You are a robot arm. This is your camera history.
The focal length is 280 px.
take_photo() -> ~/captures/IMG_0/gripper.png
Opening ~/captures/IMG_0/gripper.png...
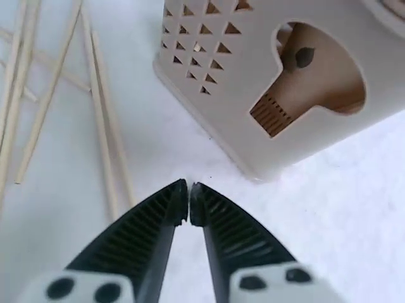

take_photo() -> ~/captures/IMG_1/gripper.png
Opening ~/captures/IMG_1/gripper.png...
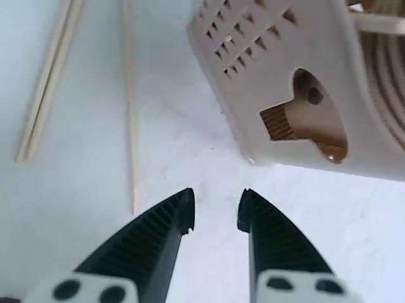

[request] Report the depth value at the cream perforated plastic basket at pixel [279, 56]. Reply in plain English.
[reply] Somewhere near 15.1 centimeters.
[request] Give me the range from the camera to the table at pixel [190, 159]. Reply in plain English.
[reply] It's roughly 24.7 centimeters from the lens.
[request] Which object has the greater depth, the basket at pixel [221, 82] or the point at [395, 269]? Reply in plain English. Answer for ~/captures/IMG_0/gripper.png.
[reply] The point at [395, 269], it's more distant.
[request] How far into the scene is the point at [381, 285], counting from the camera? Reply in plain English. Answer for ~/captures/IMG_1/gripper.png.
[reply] It's roughly 31.1 centimeters from the lens.
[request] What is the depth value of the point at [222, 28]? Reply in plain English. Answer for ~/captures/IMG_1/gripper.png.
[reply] 18.8 centimeters.
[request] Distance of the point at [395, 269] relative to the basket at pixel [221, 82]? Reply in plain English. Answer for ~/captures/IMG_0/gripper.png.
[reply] Roughly 21.5 centimeters.
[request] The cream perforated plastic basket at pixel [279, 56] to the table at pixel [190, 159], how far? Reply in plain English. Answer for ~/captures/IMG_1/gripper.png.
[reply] ~12.3 centimeters
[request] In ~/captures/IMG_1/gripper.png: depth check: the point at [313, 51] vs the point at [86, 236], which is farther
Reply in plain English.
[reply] The point at [86, 236] is further.
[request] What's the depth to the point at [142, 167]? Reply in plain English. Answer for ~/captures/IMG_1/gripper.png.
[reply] 23.6 centimeters or so.
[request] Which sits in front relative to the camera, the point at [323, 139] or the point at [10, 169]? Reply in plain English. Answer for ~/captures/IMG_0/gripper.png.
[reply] I'd say the point at [323, 139].
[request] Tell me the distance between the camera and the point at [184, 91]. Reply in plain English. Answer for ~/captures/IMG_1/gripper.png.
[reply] 24.4 centimeters from the camera.
